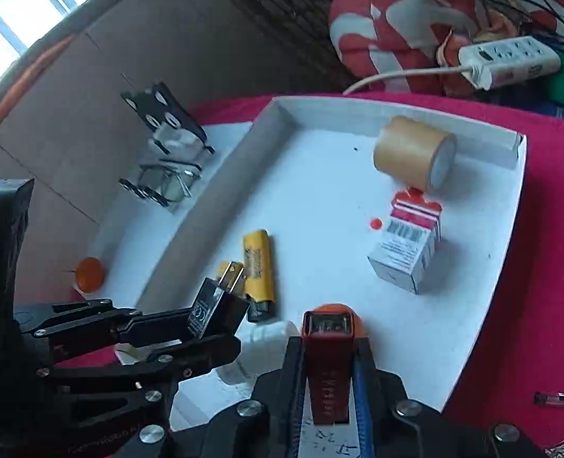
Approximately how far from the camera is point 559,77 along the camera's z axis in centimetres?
24.0

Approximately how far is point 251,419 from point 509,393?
16.9cm

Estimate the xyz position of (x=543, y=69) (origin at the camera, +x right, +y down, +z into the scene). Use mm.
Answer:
(279, -192, 240)

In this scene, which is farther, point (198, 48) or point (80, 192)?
point (198, 48)

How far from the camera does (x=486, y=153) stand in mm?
220

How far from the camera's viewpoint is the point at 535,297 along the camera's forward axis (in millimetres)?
162

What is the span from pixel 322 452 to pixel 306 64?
0.392 m

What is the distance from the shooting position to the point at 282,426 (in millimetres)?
73

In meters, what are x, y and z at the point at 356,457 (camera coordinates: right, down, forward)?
(0.043, 0.146, 0.166)

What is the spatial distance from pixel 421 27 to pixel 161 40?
0.396m

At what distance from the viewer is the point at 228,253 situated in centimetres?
29.9

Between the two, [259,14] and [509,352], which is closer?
[509,352]

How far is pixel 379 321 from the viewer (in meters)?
0.206

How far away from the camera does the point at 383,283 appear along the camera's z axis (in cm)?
21.9

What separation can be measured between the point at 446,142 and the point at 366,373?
0.182 metres

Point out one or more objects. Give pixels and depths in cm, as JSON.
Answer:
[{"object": "slim red stick", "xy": [329, 369], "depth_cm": 11.0}, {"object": "tape roll", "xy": [415, 159], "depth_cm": 21.1}, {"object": "white-and-red box", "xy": [408, 248], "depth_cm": 18.9}]

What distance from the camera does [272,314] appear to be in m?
0.243

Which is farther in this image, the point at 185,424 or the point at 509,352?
the point at 185,424
